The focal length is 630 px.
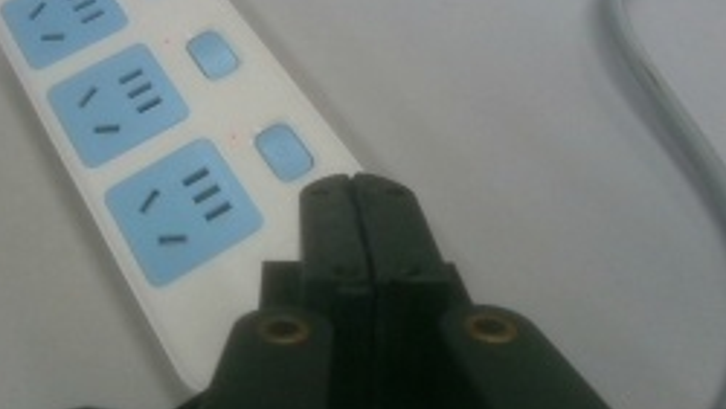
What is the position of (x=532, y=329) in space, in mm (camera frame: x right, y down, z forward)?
(19, 14, 76)

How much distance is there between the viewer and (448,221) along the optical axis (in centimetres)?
20.5

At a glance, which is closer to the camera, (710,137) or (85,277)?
(85,277)

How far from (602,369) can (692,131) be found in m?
0.088

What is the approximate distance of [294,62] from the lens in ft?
0.745

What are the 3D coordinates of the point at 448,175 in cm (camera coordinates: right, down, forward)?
(2.7, -1.0, 21.2)

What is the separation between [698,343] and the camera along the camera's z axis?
0.194 meters

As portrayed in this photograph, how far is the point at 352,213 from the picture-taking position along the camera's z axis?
10.7 centimetres

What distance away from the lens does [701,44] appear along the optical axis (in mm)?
241

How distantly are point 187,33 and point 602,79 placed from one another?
0.145 meters

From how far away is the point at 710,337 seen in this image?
0.639ft

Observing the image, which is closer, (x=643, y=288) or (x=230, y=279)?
(x=230, y=279)

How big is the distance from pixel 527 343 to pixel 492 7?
195 mm

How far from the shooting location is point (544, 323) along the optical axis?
7.61 inches

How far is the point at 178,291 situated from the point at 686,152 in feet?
0.558

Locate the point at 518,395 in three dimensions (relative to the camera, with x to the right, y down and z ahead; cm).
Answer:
(1.5, 1.9, 6.4)

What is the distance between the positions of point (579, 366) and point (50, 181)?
0.572 ft

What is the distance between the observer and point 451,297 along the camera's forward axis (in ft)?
0.277

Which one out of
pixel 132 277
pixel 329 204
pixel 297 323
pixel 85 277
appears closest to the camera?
pixel 297 323

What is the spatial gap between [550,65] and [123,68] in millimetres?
148

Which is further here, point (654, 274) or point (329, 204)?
point (654, 274)

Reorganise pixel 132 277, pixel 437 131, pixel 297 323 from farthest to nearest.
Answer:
pixel 437 131
pixel 132 277
pixel 297 323

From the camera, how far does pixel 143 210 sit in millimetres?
168
